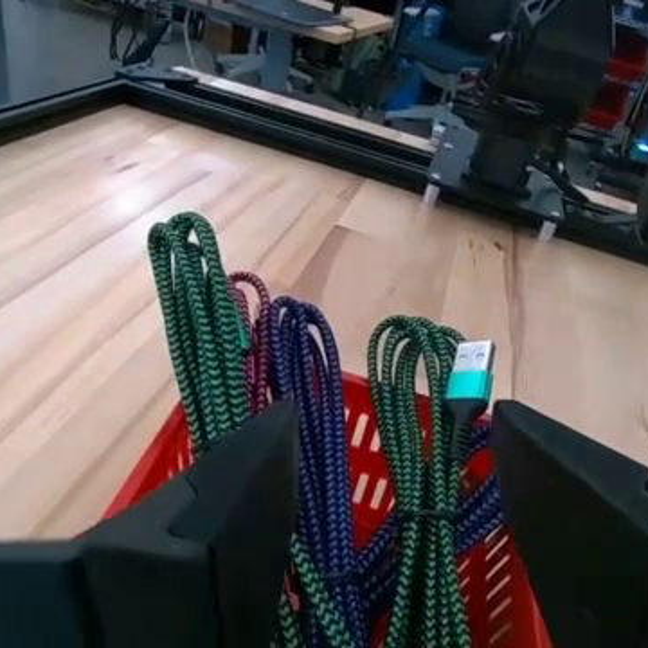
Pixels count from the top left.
If the left and right halves of the photo were swapped, would the turquoise plug near x=468, y=371 end up in the left half? Answer in JSON.
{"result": "yes"}
If one arm comes in from the left edge of the photo and another from the right, which arm is nearer to the turquoise plug near x=468, y=371, right or left? Answer in JSON.
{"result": "right"}
